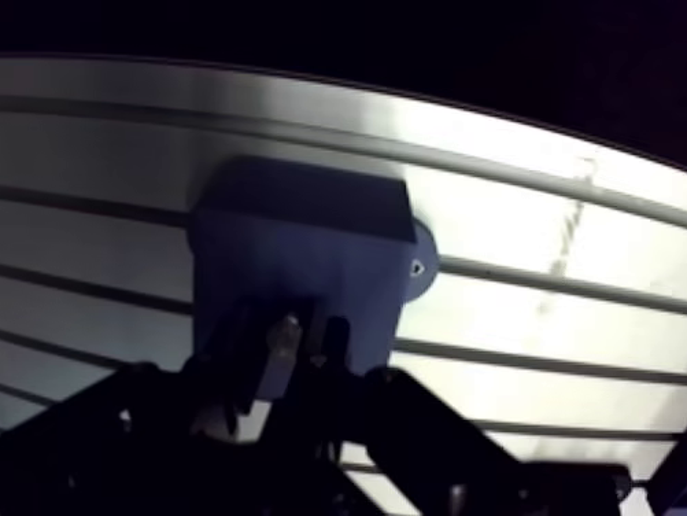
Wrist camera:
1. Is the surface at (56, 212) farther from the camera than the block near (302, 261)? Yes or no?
yes
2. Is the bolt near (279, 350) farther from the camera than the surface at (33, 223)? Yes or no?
no
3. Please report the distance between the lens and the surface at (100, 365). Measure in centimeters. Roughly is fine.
about 29 cm
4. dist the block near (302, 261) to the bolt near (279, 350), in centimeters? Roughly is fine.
about 3 cm
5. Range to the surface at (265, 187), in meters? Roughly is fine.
about 0.20 m
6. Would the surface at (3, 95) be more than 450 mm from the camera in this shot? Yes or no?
no
